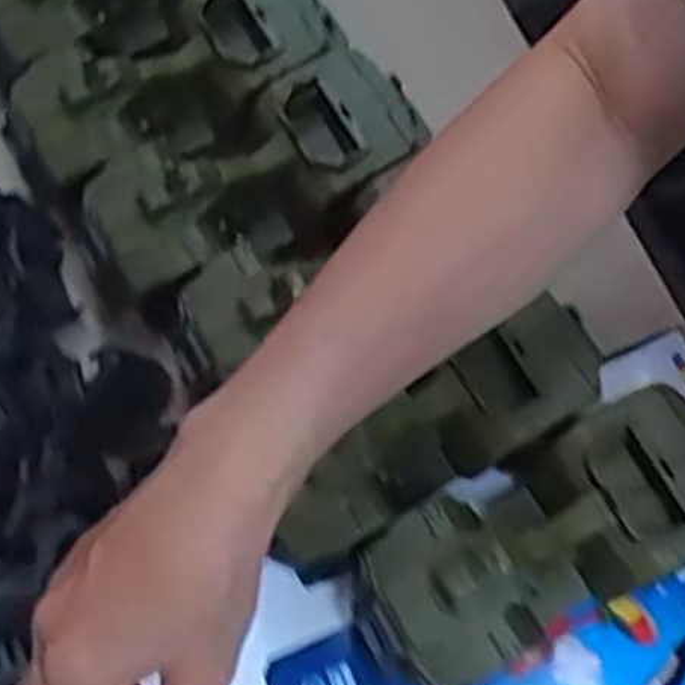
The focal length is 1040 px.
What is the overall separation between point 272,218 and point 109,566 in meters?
0.258

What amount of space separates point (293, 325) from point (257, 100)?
22.9 cm

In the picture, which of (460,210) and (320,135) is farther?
(320,135)

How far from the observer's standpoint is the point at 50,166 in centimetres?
53.8

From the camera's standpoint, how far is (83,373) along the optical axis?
0.559 m

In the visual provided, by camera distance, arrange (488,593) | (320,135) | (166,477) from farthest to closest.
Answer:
(320,135) → (488,593) → (166,477)

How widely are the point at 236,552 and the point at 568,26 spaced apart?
0.225 m

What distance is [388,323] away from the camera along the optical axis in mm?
364

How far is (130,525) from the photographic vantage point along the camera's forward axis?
349mm

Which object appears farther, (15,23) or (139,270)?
(15,23)

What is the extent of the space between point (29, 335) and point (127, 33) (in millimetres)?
192

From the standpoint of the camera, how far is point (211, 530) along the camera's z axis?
337mm

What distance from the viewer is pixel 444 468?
1.709 ft

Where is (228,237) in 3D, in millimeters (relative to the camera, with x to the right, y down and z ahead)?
(-61, -56, 554)

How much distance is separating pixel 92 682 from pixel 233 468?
8.5 centimetres

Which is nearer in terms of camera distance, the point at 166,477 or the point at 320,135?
the point at 166,477

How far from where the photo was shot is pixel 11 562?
0.492 metres

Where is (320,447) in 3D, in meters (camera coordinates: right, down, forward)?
(-0.008, 0.037, 0.362)

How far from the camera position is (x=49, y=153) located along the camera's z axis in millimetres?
540

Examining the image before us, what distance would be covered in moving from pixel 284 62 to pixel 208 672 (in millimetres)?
331

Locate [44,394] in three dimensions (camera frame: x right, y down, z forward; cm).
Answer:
(-14.7, 2.6, 51.4)

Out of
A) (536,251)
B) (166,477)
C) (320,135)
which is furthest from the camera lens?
(320,135)

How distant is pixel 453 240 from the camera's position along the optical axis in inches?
14.53
